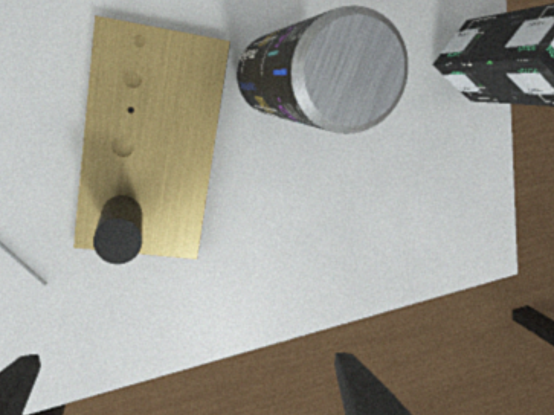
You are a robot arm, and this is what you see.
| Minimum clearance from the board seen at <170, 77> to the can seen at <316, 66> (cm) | 0.8 |
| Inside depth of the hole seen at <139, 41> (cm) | 0.3 |
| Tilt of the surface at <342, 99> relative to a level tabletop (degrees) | 0 |
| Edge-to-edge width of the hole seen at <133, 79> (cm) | 1.1 |
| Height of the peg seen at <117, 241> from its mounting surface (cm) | 5.8 |
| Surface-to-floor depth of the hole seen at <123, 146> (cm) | 0.3 |
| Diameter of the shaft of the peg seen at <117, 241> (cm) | 2.7 |
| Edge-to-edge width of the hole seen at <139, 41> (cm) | 0.7 |
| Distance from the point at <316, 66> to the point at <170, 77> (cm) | 13.5 |
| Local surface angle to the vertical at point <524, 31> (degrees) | 0 |
